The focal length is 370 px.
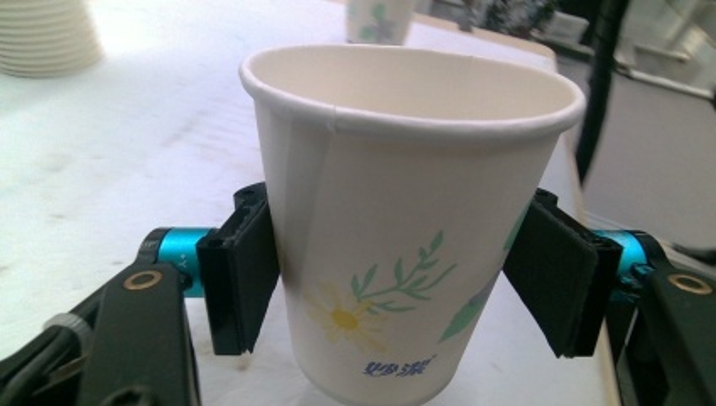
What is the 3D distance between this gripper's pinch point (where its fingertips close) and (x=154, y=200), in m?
0.147

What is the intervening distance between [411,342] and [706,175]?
212.7 centimetres

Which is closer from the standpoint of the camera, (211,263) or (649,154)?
(211,263)

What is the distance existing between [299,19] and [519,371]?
43.2cm

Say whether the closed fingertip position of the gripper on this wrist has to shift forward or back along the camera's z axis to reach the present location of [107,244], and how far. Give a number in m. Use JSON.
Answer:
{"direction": "forward", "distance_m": 0.060}

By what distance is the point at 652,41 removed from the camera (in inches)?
121.52

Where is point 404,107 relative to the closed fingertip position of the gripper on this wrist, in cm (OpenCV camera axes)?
(0.5, -3.7, 0.2)

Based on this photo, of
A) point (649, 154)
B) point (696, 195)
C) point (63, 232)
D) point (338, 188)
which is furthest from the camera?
point (649, 154)

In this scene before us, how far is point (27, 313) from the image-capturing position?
0.146m

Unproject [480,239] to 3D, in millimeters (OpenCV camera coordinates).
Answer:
(23, 7, 69)

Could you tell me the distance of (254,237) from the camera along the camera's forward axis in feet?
0.262

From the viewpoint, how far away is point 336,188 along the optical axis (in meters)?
0.063

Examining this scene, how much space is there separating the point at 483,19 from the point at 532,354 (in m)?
1.771

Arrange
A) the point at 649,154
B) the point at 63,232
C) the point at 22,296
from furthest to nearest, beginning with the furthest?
the point at 649,154, the point at 63,232, the point at 22,296

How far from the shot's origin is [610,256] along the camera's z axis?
0.069 meters

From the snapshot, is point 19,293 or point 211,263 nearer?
point 211,263

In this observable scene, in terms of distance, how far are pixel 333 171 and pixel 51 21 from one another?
31.3 cm

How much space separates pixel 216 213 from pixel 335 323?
13.6cm

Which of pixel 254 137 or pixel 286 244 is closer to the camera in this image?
pixel 286 244

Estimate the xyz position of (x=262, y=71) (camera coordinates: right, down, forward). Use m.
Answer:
(-0.021, -0.029, 0.082)

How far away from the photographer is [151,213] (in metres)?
0.191

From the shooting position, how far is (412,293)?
0.240 feet

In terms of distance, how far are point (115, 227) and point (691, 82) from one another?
11.455 feet

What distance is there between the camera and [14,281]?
155mm

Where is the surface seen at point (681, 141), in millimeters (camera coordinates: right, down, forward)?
(1596, -304, 1795)

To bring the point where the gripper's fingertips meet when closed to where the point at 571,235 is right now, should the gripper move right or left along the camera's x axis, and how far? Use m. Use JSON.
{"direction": "right", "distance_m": 0.034}

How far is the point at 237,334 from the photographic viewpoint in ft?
0.253
